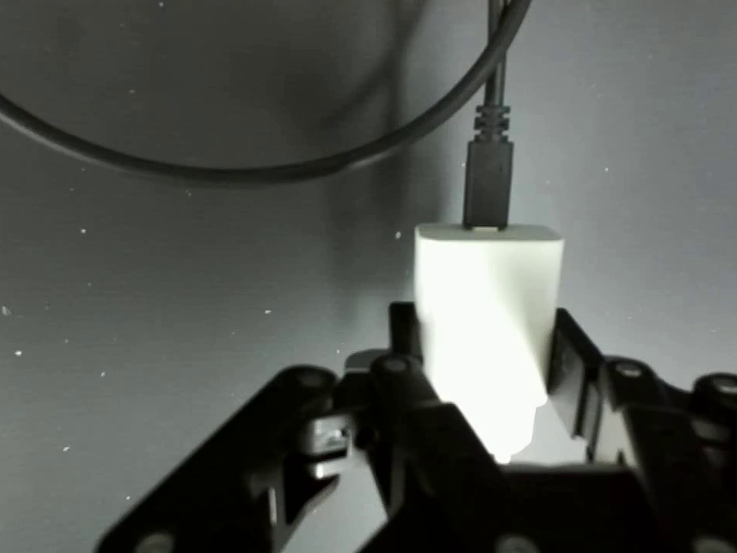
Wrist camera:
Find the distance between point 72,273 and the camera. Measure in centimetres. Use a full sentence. Measured from the camera, point 72,273 is 21.1 cm away.
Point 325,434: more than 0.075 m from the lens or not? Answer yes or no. Yes
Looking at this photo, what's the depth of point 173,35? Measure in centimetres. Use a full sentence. In this image, the depth of point 173,35 is roughly 18.7 cm.
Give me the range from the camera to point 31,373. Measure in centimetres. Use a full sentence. In this image, the depth of point 31,373 is roughly 22.2 cm.
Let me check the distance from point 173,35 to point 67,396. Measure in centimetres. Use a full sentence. Point 173,35 and point 67,396 sit about 14.5 cm from each other.
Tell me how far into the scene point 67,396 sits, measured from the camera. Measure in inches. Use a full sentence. Point 67,396 appears at a camera distance of 9.0 in.
